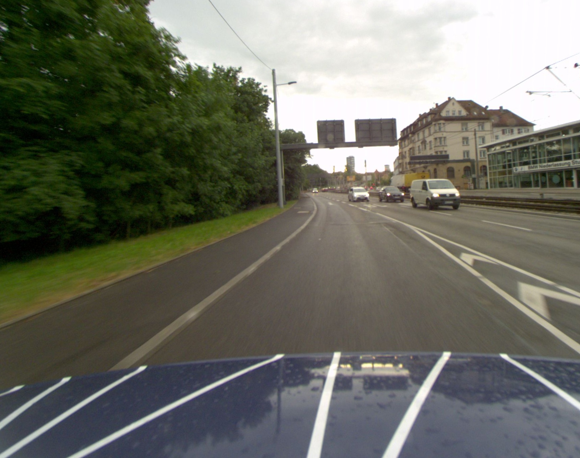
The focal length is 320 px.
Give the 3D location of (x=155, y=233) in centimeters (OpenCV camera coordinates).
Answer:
(-610, 13, 1651)

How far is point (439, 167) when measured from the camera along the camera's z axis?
228 ft

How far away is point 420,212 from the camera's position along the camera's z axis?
56.3 feet

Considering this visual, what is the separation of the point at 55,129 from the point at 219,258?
8.02m

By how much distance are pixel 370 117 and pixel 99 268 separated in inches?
1083

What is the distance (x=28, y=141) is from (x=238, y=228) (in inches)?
277

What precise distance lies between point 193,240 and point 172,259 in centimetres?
276

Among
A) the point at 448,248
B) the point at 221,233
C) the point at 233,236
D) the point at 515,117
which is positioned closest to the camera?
the point at 448,248

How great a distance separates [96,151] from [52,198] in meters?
2.31

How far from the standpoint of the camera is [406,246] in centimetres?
831

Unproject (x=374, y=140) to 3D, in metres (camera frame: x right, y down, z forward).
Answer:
(8.30, -8.49, 29.50)

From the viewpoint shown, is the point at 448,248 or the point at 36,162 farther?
the point at 36,162

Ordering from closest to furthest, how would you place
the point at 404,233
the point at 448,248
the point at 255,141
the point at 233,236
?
the point at 448,248, the point at 404,233, the point at 233,236, the point at 255,141

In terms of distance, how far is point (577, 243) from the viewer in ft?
24.0

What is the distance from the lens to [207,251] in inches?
357

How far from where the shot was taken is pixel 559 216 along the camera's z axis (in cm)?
1216

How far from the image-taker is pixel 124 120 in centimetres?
1200

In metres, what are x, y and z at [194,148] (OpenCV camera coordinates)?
(-3.89, -3.41, 14.13)

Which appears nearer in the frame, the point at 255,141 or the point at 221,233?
the point at 221,233

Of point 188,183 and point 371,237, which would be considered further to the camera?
point 188,183

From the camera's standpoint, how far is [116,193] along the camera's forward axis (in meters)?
13.0

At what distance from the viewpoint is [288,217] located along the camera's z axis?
18019 millimetres

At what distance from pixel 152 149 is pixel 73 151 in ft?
7.33
